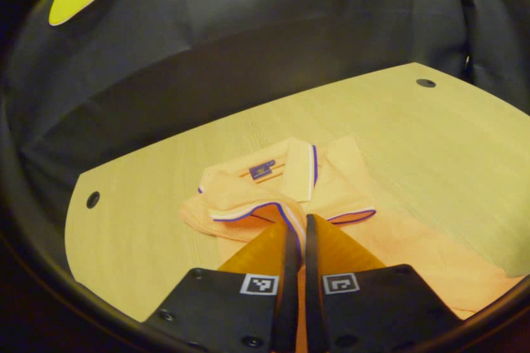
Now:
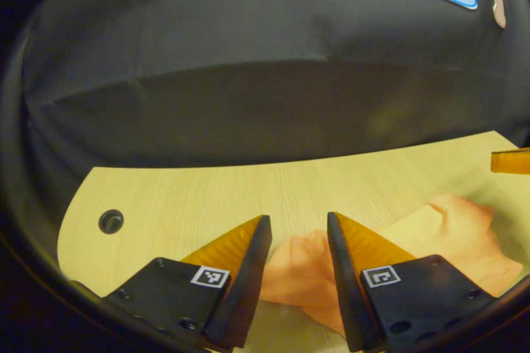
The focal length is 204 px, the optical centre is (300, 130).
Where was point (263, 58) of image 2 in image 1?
[154, 61]
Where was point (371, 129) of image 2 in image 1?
[250, 86]
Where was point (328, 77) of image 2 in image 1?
[198, 59]
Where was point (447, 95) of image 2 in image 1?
[322, 41]
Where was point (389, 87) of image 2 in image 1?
[250, 51]
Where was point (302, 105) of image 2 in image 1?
[188, 83]
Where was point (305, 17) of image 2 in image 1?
[172, 25]
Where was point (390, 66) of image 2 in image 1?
[245, 35]
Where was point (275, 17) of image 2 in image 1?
[155, 32]
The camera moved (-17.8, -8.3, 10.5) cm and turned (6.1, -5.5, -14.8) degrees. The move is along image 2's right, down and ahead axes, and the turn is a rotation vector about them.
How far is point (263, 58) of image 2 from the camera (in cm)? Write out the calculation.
In image 1: (154, 61)
Lens distortion: too large to triangulate
Depth by eye ≈ 27.9 cm
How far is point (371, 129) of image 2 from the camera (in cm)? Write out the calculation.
In image 1: (250, 86)
Lens distortion: too large to triangulate
Depth by eye ≈ 36.3 cm
